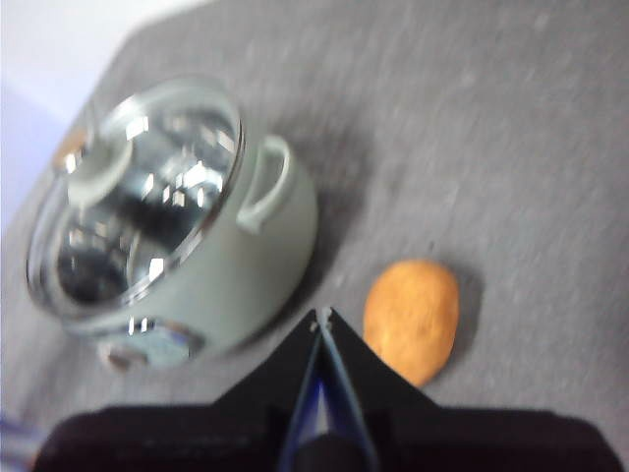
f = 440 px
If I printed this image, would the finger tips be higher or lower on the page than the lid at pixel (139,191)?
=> lower
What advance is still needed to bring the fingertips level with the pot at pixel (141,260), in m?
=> about 0.317 meters
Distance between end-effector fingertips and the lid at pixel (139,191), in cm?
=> about 38.1 centimeters
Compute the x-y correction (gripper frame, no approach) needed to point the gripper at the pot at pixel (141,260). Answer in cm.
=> 19.2 centimeters to the left and 12.4 centimeters down
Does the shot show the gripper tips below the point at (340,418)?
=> no
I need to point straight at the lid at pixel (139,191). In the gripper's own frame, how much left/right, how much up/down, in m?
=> 0.188 meters to the left and 0.051 meters down
